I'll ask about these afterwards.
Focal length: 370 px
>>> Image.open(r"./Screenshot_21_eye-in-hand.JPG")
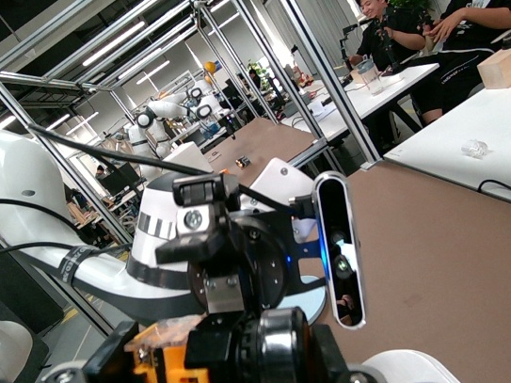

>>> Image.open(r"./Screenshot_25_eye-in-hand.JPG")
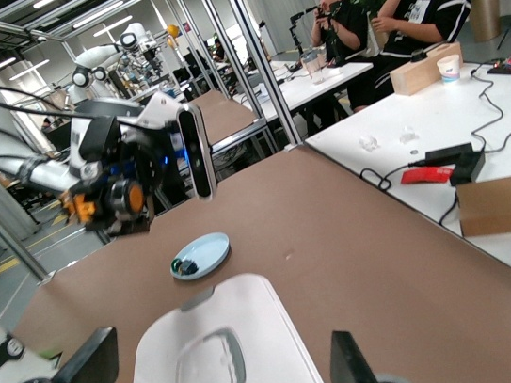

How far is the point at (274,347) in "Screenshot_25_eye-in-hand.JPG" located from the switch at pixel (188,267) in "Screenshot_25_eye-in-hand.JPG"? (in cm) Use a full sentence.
The point at (274,347) in "Screenshot_25_eye-in-hand.JPG" and the switch at pixel (188,267) in "Screenshot_25_eye-in-hand.JPG" sit about 57.8 centimeters from each other.

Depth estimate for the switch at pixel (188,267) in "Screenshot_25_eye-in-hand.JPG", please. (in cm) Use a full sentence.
In camera coordinates, the switch at pixel (188,267) in "Screenshot_25_eye-in-hand.JPG" has a depth of 98.1 centimeters.

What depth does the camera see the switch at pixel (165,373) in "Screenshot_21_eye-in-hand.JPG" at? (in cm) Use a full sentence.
Judging by eye, the switch at pixel (165,373) in "Screenshot_21_eye-in-hand.JPG" is 12.5 centimeters from the camera.

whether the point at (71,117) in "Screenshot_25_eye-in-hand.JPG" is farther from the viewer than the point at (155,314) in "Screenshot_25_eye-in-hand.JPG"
nope

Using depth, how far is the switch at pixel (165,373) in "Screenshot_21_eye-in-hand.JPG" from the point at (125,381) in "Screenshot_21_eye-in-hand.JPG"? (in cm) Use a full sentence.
Measured point to point, the switch at pixel (165,373) in "Screenshot_21_eye-in-hand.JPG" and the point at (125,381) in "Screenshot_21_eye-in-hand.JPG" are 2.0 centimeters apart.

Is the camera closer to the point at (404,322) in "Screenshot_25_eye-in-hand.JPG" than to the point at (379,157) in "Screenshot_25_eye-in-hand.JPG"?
yep

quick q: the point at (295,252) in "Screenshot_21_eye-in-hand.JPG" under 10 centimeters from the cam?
nope

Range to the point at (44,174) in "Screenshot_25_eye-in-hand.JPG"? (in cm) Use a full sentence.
In camera coordinates, the point at (44,174) in "Screenshot_25_eye-in-hand.JPG" has a depth of 51.8 centimeters.

